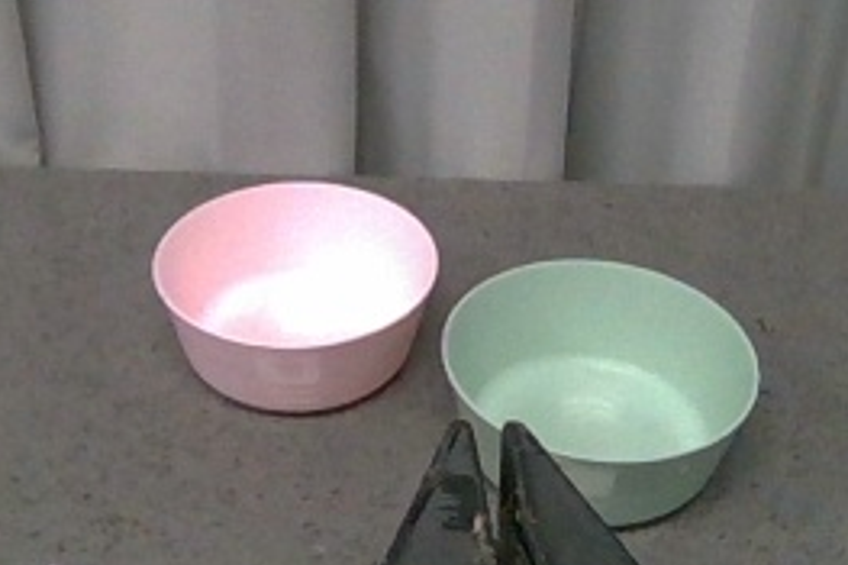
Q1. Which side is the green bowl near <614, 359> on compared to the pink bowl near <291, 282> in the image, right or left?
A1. right

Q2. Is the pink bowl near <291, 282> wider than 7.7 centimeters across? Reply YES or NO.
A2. YES

